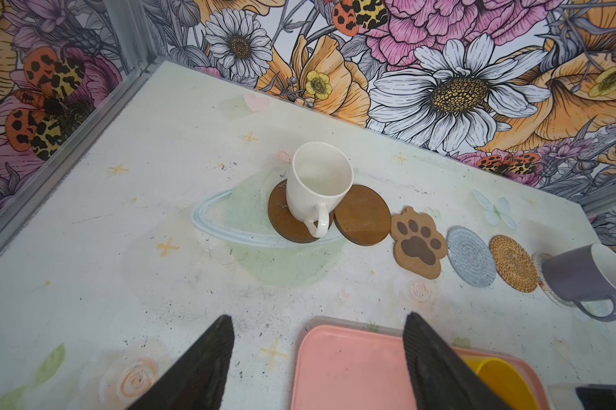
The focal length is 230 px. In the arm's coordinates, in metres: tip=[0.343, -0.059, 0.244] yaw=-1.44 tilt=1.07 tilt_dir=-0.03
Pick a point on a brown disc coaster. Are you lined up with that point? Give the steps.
Brown disc coaster: pixel (288, 227)
Where the gripper would land if it went straight down: (264, 350)
Offset right in the image ≈ 0.018 m
Offset up in the image ≈ 0.151 m
Image right, in the arm's axes = (cos(yaw), sin(yaw)) = (cos(-1.44), sin(-1.44)) = (0.130, -0.991)
Image up, in the arm's axes = (-sin(yaw), cos(yaw)) = (0.991, 0.130)
Move = offset right · image right + offset up · image up = 0.018 · (0.130, -0.991) + 0.151 · (0.991, 0.130) = (0.152, 0.002) m
Target = tip + move = (0.343, -0.059) + (0.152, 0.002) = (0.495, -0.057) m
Length of the move = √(0.152² + 0.002²) = 0.152 m
Lined up (within 0.02 m)? 0.152 ≥ 0.02, so no
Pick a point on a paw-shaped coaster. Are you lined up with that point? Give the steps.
Paw-shaped coaster: pixel (421, 244)
Where the gripper would land if it went straight down: (264, 350)
Offset right in the image ≈ 0.259 m
Offset up in the image ≈ 0.152 m
Image right, in the arm's axes = (cos(yaw), sin(yaw)) = (cos(-1.44), sin(-1.44)) = (0.130, -0.991)
Image up, in the arm's axes = (-sin(yaw), cos(yaw)) = (0.991, 0.130)
Move = offset right · image right + offset up · image up = 0.259 · (0.130, -0.991) + 0.152 · (0.991, 0.130) = (0.184, -0.237) m
Target = tip + move = (0.343, -0.059) + (0.184, -0.237) = (0.527, -0.296) m
Length of the move = √(0.184² + (-0.237)²) = 0.300 m
Lined up (within 0.02 m)? 0.300 ≥ 0.02, so no
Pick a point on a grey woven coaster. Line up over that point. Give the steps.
Grey woven coaster: pixel (471, 257)
Where the gripper would land if it went straight down: (264, 350)
Offset right in the image ≈ 0.367 m
Offset up in the image ≈ 0.138 m
Image right, in the arm's axes = (cos(yaw), sin(yaw)) = (cos(-1.44), sin(-1.44)) = (0.130, -0.991)
Image up, in the arm's axes = (-sin(yaw), cos(yaw)) = (0.991, 0.130)
Move = offset right · image right + offset up · image up = 0.367 · (0.130, -0.991) + 0.138 · (0.991, 0.130) = (0.184, -0.346) m
Target = tip + move = (0.343, -0.059) + (0.184, -0.346) = (0.527, -0.405) m
Length of the move = √(0.184² + (-0.346)²) = 0.392 m
Lined up already (within 0.02 m)? 0.392 ≥ 0.02, so no
